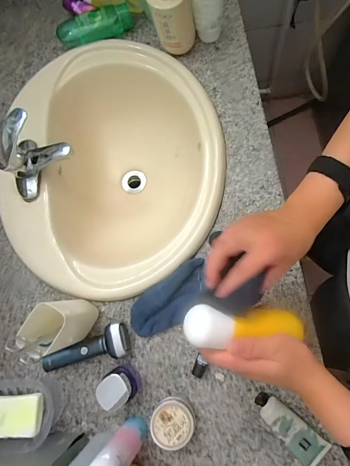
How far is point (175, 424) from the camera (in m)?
0.477
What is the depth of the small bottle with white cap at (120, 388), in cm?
50.4
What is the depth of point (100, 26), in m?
0.655
